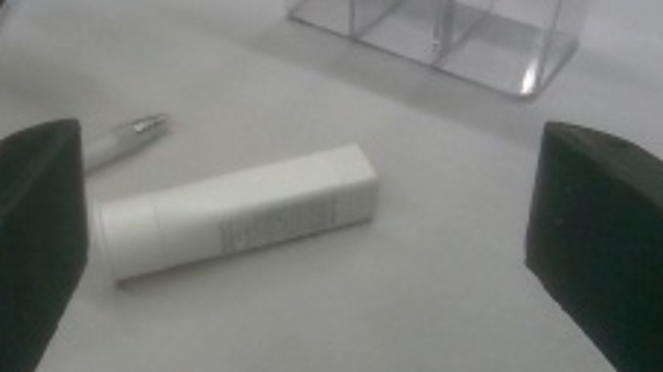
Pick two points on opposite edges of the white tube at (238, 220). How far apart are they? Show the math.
True size ≈ 2.3 cm
Edges: (228, 177), (245, 247)
Size in the image = √((245 − 228)² + (247 − 177)²) = 72 px
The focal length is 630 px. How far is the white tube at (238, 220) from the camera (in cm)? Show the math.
Distance from the camera = focal length × true size / size in the image = 630 × 2.3 / 72 = 20.1 cm
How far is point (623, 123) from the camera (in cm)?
24.0
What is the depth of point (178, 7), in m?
0.34
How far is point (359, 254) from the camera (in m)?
0.20
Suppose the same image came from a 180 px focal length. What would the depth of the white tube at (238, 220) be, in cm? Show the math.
Distance from the camera = focal length × true size / size in the image = 180 × 2.3 / 72 = 5.7 cm
